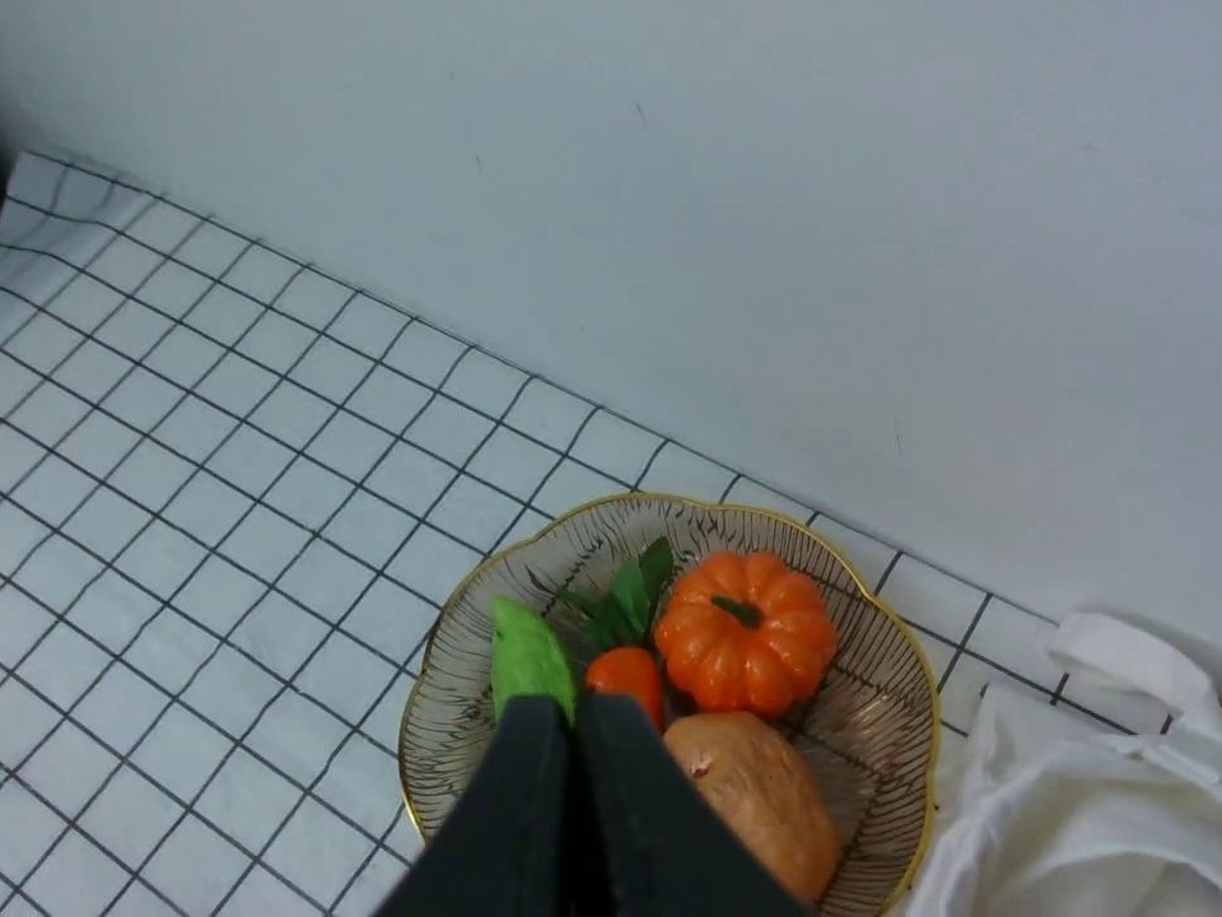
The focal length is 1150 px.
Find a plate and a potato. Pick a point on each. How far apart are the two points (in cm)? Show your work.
Plate: at (900, 662), depth: about 52.6 cm
Potato: at (755, 795), depth: about 48.8 cm
Gap across the image: about 8.9 cm
Depth gap = 52.6 - 48.8 = 3.8 cm
Total distance = sqrt(gap across the image^2 + depth gap^2) = sqrt(8.9^2 + 3.8^2) = 9.7 cm
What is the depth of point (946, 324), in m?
0.42
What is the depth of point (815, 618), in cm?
53.8
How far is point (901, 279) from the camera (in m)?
0.41
